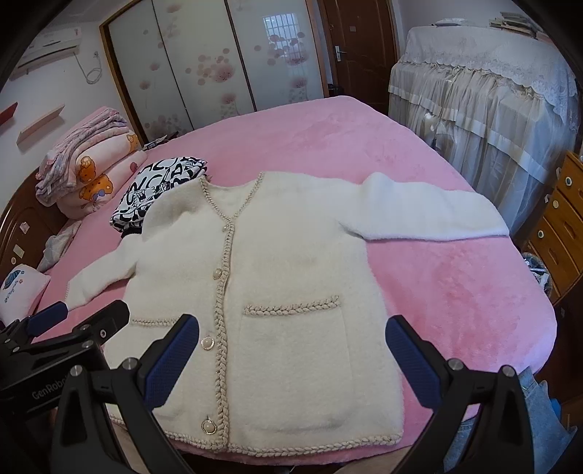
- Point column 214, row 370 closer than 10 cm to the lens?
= no
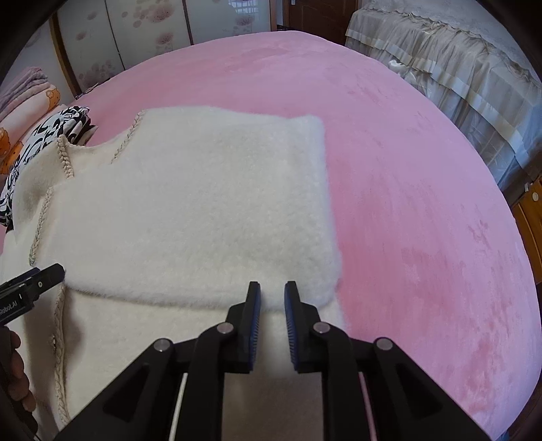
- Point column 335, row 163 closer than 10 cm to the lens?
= no
